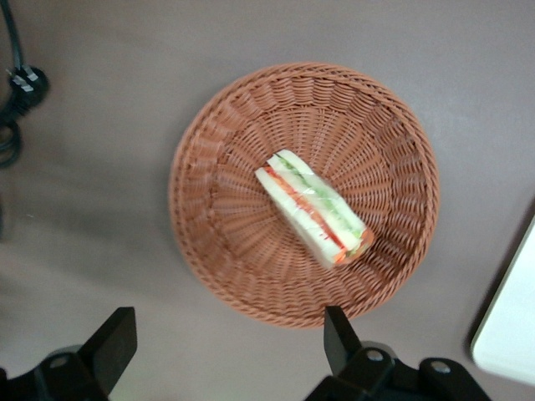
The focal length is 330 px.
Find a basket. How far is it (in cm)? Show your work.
Position in the image: (210, 242)
Edges: (170, 195), (438, 195)
Apparent span = 438 − 170 = 268 px
Actual span ≈ 28.8 cm
Depth = focal length × actual span ÷ apparent span = 330 × 28.8 ÷ 268 = 35.5 cm
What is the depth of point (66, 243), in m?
0.43
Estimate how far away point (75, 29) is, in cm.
37.0
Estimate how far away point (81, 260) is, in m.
0.43
